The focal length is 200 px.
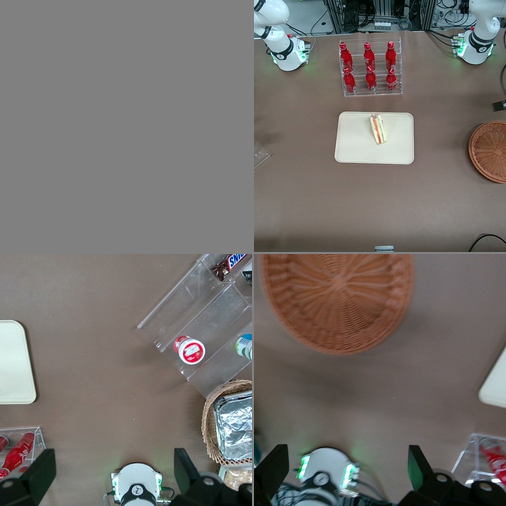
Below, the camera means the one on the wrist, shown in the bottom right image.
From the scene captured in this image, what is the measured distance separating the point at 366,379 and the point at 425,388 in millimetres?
159

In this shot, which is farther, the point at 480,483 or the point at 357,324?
the point at 357,324

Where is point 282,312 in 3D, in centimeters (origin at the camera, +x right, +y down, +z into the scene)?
(-20.8, -14.5, 41.9)

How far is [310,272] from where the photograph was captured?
41.4 centimetres

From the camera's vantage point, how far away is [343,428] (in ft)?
2.10

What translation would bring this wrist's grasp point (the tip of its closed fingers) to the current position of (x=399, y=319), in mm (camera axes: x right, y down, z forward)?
(62, -177, 252)

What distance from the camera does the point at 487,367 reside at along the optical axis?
517mm

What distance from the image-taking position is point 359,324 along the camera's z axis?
0.46 metres

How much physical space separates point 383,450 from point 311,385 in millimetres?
324

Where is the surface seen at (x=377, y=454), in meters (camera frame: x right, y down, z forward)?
(-0.011, 0.253, 0.690)

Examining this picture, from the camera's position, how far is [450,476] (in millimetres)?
108

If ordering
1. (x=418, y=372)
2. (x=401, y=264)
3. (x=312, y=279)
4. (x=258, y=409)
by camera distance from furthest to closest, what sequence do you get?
(x=258, y=409) > (x=418, y=372) > (x=312, y=279) > (x=401, y=264)

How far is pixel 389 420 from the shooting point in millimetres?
614

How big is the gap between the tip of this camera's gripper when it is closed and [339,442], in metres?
0.54

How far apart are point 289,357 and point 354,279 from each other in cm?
25.8

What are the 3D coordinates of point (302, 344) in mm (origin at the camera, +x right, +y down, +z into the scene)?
(-199, -90, 506)

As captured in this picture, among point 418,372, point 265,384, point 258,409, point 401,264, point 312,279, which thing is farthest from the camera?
point 258,409

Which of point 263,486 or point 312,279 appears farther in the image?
point 312,279

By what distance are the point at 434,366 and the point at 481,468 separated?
15.38 inches

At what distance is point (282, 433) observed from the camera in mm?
664

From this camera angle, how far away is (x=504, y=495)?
9.5cm

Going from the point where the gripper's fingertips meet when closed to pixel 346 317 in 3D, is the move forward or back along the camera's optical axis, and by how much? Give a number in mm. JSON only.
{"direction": "forward", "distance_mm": 294}

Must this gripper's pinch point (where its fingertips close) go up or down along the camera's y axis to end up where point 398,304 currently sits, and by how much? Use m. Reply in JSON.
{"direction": "up", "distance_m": 0.206}

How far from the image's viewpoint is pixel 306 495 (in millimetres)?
543

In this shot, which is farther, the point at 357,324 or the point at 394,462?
the point at 394,462

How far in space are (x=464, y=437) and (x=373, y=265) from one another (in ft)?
1.74

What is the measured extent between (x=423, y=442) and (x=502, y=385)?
278mm
